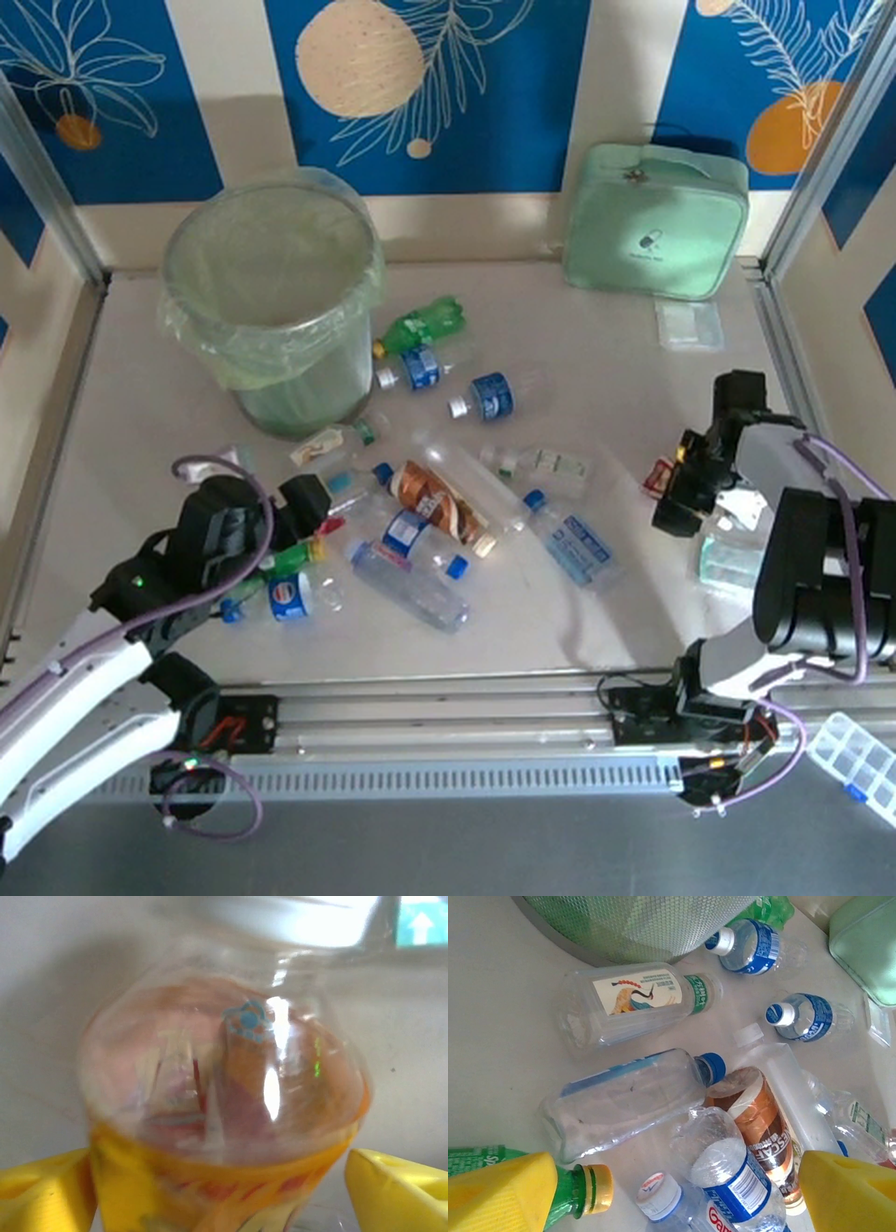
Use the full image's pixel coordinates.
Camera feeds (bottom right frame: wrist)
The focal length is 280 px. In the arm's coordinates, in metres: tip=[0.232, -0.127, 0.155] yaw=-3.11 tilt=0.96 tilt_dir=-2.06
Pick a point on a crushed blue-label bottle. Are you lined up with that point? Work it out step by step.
Crushed blue-label bottle: at (737, 1177)
Going straight down, the gripper lands at: (582, 1164)
Gap right in the picture ≈ 0.115 m
Gap up in the picture ≈ -0.011 m
Picture right, in the arm's axes = (cos(yaw), sin(yaw)) = (cos(-3.11), sin(-3.11)) = (-1.000, -0.032)
Picture up, in the arm's axes = (-sin(yaw), cos(yaw)) = (0.032, -1.000)
Move = gap right × picture right + gap up × picture up = 0.115 × (-1.000, -0.032) + (-0.011) × (0.032, -1.000) = (-0.115, 0.007) m
Target = tip + move = (0.232, -0.127) + (-0.115, 0.007) = (0.117, -0.120) m
Length of the move = √((-0.115)² + 0.007²) = 0.115 m
Lined up (within 0.02 m)? 0.115 ≥ 0.02, so no
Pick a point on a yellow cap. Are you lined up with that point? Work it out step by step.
Yellow cap: at (602, 1188)
Going straight down, the gripper lands at: (582, 1164)
Gap right in the picture ≈ 0.013 m
Gap up in the picture ≈ -0.014 m
Picture right, in the arm's axes = (cos(yaw), sin(yaw)) = (cos(-3.11), sin(-3.11)) = (-1.000, -0.032)
Picture up, in the arm's axes = (-sin(yaw), cos(yaw)) = (0.032, -1.000)
Move = gap right × picture right + gap up × picture up = 0.013 × (-1.000, -0.032) + (-0.014) × (0.032, -1.000) = (-0.013, 0.014) m
Target = tip + move = (0.232, -0.127) + (-0.013, 0.014) = (0.219, -0.113) m
Length of the move = √((-0.013)² + 0.014²) = 0.019 m
Lined up (within 0.02 m)? 0.019 < 0.02, so yes
